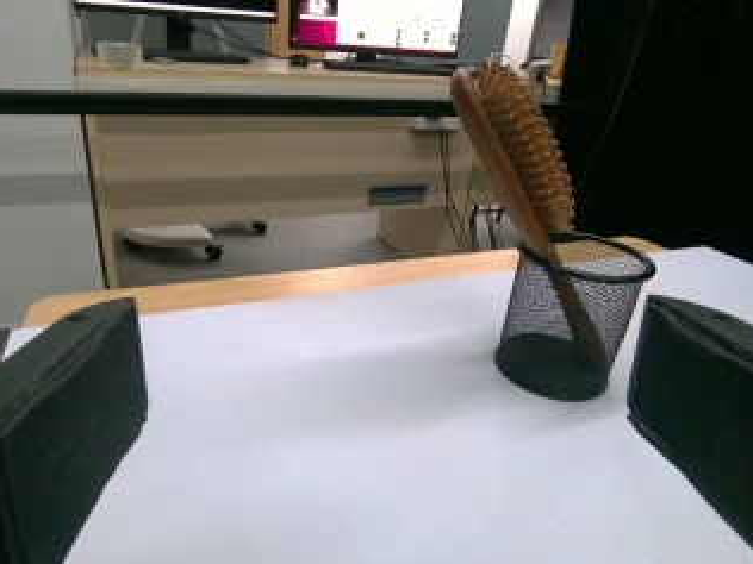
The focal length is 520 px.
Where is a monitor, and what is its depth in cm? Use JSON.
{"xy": [372, 29], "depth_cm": 172.4}
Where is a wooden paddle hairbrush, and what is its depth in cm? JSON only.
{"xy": [508, 132], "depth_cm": 30.4}
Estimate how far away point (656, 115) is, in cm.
141.4
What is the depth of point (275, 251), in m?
2.131
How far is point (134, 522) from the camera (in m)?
0.254
